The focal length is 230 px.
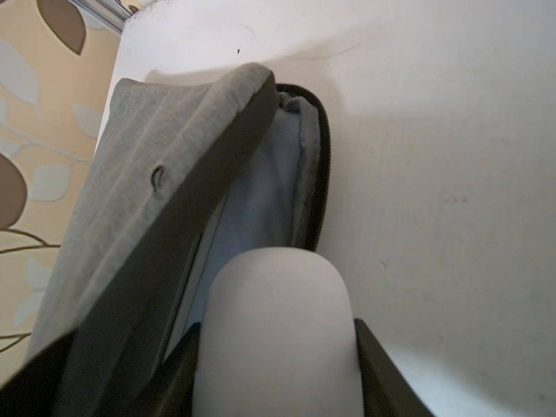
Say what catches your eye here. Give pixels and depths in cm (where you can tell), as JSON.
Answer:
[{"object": "bench", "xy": [455, 216], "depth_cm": 12.4}, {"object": "pale mouse", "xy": [276, 307]}]

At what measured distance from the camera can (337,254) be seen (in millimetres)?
151

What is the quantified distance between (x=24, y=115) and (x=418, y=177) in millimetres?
512

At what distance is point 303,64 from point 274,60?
0.031 m

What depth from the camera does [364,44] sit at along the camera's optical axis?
163mm

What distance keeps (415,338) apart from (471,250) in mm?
50

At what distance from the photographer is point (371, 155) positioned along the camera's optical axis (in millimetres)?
149

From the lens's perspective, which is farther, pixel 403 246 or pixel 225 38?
pixel 225 38

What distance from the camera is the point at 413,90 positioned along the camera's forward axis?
14.3cm

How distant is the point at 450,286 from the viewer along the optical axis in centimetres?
12.1

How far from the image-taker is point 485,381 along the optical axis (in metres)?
0.109

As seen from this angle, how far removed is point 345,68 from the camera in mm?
167

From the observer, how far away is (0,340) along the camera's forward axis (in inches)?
13.54

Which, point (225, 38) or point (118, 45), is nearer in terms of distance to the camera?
point (225, 38)

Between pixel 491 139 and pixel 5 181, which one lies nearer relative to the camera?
pixel 491 139

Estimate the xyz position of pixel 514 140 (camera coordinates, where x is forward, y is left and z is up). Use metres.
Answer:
(0.117, -0.112, 0.030)

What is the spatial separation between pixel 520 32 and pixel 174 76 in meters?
0.302

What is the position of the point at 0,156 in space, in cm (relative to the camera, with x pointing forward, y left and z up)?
(31.5, 40.2, 7.0)
